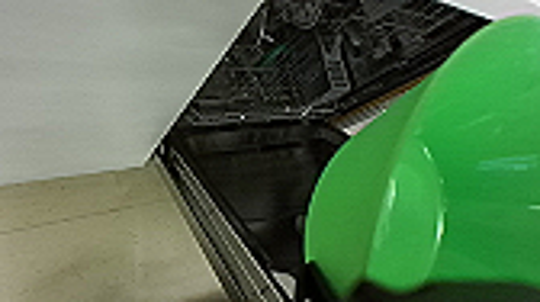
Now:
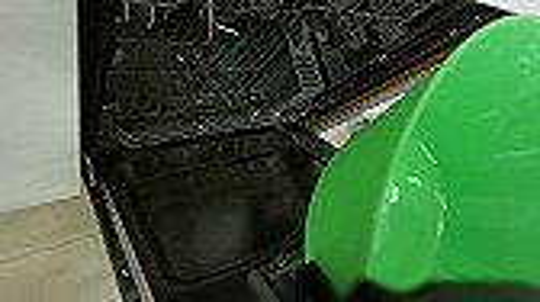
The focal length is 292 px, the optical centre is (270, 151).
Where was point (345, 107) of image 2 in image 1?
[365, 107]
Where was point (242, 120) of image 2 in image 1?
[278, 113]
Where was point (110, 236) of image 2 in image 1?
[185, 194]
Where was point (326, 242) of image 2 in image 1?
on the gripper
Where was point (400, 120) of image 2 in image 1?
on the gripper
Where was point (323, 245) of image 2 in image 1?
on the gripper
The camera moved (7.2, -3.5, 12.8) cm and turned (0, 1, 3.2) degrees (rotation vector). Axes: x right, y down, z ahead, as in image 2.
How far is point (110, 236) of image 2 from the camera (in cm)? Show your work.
Match in image 1: (185, 194)
Lens distortion: small
Without the rotation = (185, 194) rotated by (0, -1, -3.2) degrees = (182, 199)
Shift in x = 182 - 110 = 72 px
Pixels from centre = 182 - 270 = -88 px
Depth = (focal length * move right - pixels from centre * move ahead) / shift = (292 * 7.2 - (-88) * 12.8) / 72 = (2102.4 - (-1126.4)) / 72 = 3228.8 / 72 = 44.8 cm
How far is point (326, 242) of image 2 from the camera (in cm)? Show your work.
Match in image 1: it moves with the camera, so can't triangulate
Depth ~ 12.0 cm
